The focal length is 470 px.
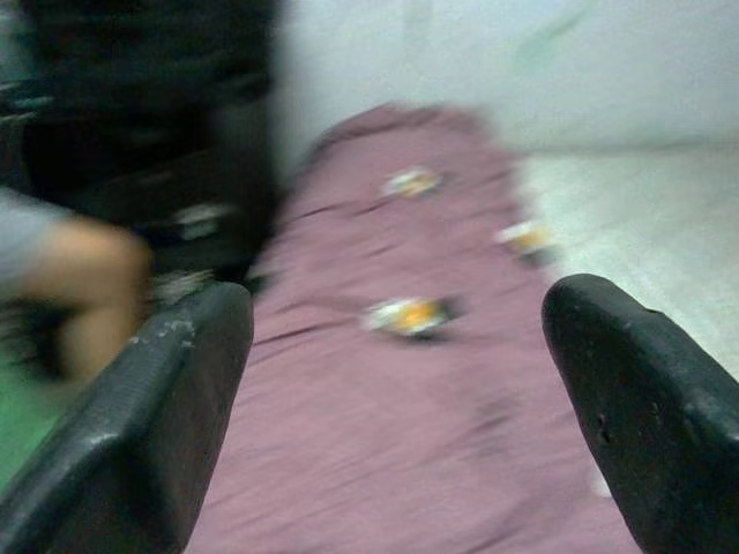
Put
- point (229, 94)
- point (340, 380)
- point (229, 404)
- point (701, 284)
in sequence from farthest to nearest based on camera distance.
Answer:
point (229, 94) > point (701, 284) > point (340, 380) > point (229, 404)

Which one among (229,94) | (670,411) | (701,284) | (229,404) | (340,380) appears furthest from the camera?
(229,94)

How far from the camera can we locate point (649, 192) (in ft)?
3.282

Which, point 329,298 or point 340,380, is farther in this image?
point 329,298

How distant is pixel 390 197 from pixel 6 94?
858mm

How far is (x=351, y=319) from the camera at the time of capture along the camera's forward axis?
68.2 cm

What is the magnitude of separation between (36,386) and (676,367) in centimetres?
109.8

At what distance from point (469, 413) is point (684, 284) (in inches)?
17.62

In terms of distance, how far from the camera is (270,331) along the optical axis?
2.238 feet

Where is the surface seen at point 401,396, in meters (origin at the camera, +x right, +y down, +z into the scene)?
(0.032, 0.139, 0.552)

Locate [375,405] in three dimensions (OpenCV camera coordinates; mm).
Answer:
(3, 148, 545)

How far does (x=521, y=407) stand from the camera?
51.7 centimetres

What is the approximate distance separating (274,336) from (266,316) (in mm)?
50

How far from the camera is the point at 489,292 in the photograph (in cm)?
71.2

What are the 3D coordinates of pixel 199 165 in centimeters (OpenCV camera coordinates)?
(-36.5, -23.5, 97.8)

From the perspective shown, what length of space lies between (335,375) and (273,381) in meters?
0.081

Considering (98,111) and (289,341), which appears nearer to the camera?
(289,341)

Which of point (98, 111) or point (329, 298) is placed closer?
point (329, 298)

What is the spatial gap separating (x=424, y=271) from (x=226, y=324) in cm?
69.1

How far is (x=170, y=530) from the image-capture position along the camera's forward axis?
2.58 inches

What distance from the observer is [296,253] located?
0.848 m

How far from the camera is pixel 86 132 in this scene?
36.97 inches

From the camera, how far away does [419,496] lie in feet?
1.446
